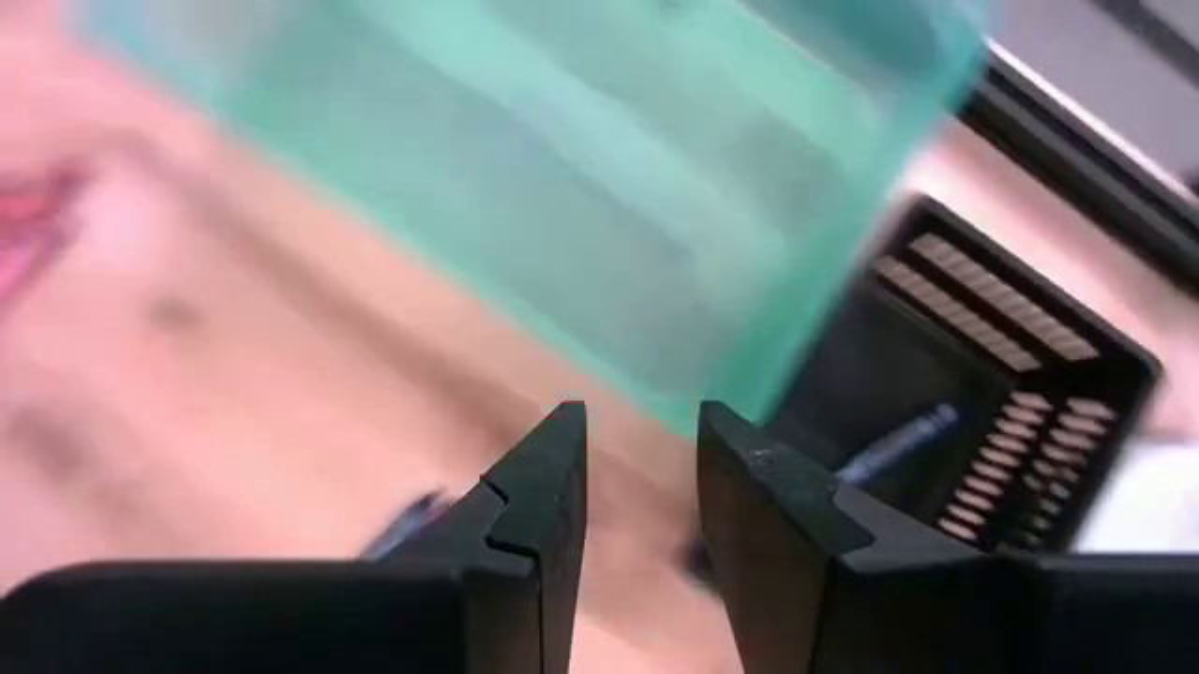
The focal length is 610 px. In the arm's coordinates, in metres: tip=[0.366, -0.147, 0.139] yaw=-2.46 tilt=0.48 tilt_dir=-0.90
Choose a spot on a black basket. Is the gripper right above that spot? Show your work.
Black basket: at (960, 336)
Spot straight below the gripper: (619, 417)
Offset right in the picture ≈ 0.148 m
Offset up in the picture ≈ 0.035 m
Picture right, in the arm's axes = (cos(yaw), sin(yaw)) = (cos(-2.46), sin(-2.46)) = (-0.777, -0.630)
Picture up, in the arm's axes = (-sin(yaw), cos(yaw)) = (0.630, -0.777)
Move = offset right * picture right + offset up * picture up = 0.148 * (-0.777, -0.630) + 0.035 * (0.630, -0.777) = (-0.093, -0.120) m
Target = tip + move = (0.366, -0.147) + (-0.093, -0.120) = (0.273, -0.267) m
Distance to move = sqrt((-0.093)^2 + (-0.120)^2) = 0.152 m
Lined up (within 0.02 m)? 0.152 >= 0.02, so no
